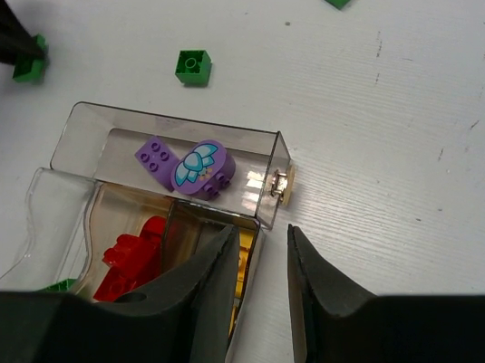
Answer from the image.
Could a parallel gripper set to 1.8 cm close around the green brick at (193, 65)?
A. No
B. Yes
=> A
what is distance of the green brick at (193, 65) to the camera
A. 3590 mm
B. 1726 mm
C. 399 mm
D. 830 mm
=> C
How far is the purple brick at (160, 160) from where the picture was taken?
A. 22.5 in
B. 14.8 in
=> B
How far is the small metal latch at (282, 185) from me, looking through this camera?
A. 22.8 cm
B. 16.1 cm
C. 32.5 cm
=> C
